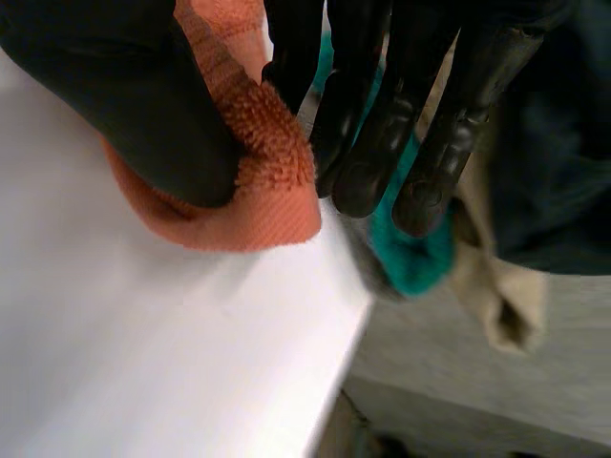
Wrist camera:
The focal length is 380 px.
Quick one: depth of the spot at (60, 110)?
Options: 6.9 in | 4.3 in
6.9 in
